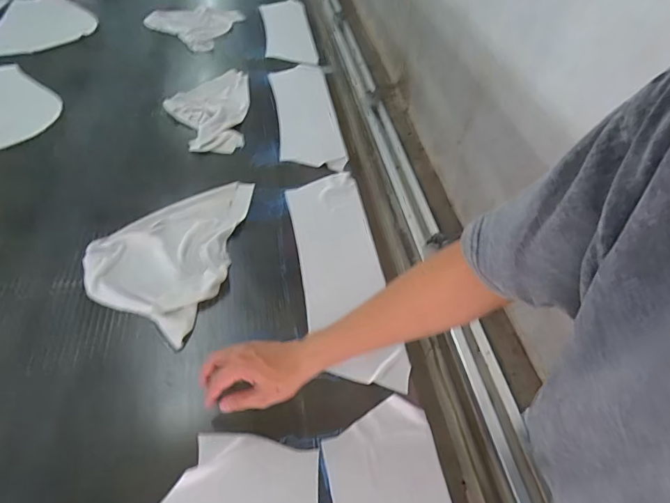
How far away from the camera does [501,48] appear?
161.1cm

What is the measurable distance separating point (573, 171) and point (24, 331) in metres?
0.740

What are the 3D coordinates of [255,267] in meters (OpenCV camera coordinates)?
(-0.137, 0.027, 0.764)

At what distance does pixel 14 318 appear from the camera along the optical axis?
26.29 inches

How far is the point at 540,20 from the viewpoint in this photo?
1.478 meters

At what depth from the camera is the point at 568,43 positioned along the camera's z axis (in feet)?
4.475

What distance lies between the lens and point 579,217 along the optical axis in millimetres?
324

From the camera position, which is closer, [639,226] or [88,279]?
[639,226]

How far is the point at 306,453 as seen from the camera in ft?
1.852

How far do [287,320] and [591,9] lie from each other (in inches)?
52.68

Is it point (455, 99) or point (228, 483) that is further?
point (455, 99)

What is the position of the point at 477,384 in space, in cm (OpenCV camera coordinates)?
(20.6, 19.3, 64.0)

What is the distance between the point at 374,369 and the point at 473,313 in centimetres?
21.1

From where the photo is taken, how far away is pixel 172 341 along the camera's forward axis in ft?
2.151

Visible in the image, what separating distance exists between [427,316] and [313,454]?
0.237 metres

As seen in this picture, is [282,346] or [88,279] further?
[88,279]

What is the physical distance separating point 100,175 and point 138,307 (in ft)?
1.164

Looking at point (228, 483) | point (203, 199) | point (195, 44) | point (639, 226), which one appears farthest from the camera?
point (195, 44)

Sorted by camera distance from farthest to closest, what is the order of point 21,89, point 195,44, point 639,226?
point 195,44, point 21,89, point 639,226

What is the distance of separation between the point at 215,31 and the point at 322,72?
37.1cm

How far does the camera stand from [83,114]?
98.8cm

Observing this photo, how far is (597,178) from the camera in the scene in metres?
0.309

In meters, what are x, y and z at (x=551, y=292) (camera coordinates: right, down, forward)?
(0.189, 0.035, 0.384)
